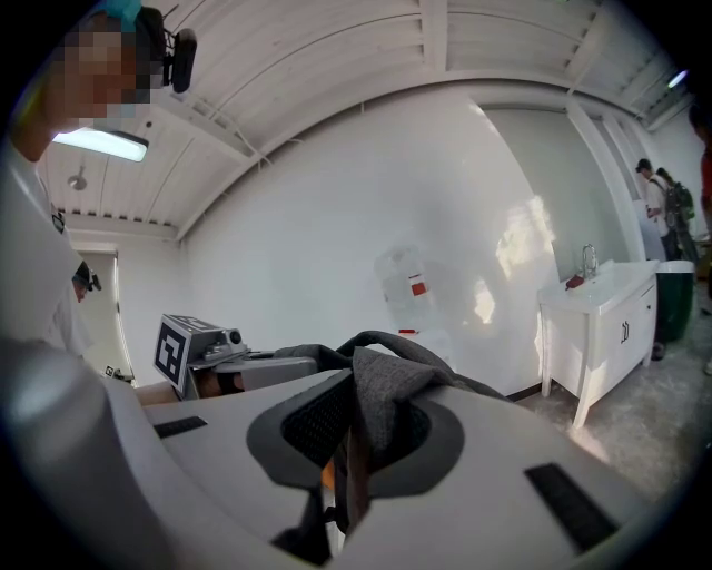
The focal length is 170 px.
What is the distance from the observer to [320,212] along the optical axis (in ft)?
4.02

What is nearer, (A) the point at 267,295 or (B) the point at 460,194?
(B) the point at 460,194

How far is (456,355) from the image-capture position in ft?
3.24

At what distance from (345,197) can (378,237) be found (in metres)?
0.41

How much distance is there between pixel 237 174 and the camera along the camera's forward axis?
1325 millimetres

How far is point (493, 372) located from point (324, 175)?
195.5 centimetres

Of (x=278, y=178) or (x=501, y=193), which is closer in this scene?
(x=501, y=193)

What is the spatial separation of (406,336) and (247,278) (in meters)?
1.51

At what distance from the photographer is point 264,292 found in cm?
139.8

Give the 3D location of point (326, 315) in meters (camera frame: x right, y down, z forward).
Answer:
(-0.248, 0.220, 1.230)

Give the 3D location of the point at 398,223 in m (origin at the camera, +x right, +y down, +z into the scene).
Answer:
(0.262, -0.422, 1.074)

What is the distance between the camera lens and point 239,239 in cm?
149.1

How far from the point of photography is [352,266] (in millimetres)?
1167

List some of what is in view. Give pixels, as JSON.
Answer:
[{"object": "strap", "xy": [385, 403]}]

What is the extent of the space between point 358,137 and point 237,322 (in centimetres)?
209.2

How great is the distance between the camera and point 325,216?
1217 millimetres

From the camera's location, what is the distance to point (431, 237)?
1020 mm

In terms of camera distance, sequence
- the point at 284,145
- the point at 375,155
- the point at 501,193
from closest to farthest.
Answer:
the point at 501,193
the point at 375,155
the point at 284,145
